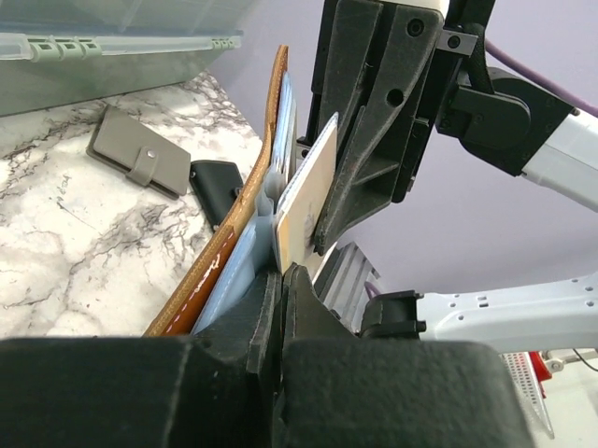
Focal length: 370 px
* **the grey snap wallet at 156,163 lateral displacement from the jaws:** Left by 15.0 centimeters
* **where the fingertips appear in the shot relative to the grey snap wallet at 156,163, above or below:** Below
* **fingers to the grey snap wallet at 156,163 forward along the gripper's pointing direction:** 22.5 centimeters
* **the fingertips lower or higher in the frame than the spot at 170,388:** Higher
